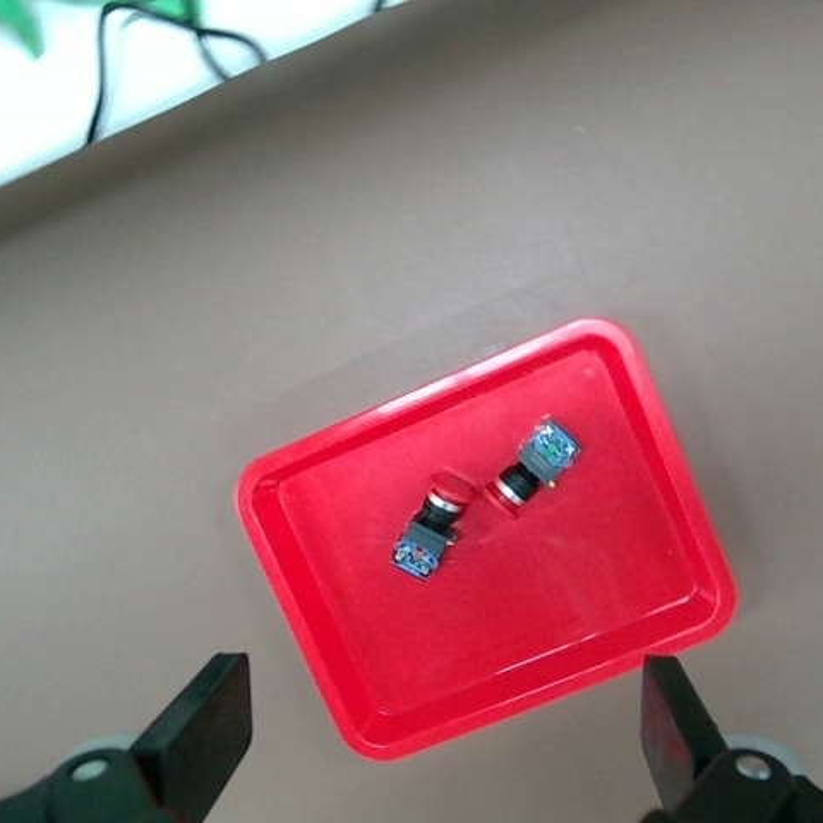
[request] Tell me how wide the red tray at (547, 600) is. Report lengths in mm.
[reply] Maybe 327 mm.
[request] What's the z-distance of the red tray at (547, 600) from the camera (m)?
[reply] 0.533 m.
